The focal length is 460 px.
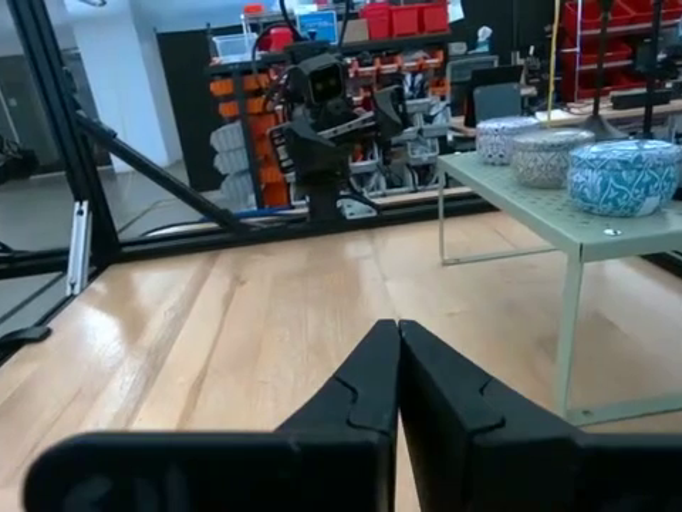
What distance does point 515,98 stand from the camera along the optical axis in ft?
7.554

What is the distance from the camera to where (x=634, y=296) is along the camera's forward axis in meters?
0.457

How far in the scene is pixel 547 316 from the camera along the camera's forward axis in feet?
1.454

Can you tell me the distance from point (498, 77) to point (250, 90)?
1.342 meters

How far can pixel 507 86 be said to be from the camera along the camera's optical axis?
2.285 m

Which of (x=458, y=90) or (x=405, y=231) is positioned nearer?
(x=405, y=231)

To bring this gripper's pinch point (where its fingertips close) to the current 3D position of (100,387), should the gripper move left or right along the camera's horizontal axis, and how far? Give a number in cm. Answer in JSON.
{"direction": "left", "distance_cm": 23.4}

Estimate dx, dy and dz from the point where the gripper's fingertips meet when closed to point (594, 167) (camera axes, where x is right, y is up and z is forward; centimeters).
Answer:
(14.3, 7.4, 17.0)

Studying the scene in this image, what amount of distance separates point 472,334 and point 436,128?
2.057 meters

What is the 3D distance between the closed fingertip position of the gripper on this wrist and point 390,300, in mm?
410

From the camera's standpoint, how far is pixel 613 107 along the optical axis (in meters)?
2.301

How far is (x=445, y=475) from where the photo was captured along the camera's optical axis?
67 millimetres

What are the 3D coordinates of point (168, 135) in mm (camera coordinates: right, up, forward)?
(-1498, 1044, 4035)

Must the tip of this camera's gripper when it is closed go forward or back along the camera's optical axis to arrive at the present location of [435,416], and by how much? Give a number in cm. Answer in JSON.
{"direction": "back", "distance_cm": 3.7}

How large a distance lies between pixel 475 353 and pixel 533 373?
52 millimetres

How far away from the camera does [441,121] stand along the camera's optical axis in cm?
233.7

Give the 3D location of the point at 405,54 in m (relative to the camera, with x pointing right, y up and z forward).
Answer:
(0.319, 0.989, 2.268)

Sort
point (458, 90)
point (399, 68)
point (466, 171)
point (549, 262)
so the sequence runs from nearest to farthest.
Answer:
point (466, 171) → point (549, 262) → point (399, 68) → point (458, 90)

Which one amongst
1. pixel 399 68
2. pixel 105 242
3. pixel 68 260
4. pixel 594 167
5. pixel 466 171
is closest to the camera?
pixel 594 167

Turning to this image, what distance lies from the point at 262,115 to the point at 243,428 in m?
2.516

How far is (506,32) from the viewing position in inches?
144.75

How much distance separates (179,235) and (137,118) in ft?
12.098

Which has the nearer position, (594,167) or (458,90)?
(594,167)

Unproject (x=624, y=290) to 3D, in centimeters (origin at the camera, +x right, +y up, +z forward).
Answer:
(29.5, -3.6, 47.2)

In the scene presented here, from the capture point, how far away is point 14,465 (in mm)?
342

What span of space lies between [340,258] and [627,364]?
382 mm
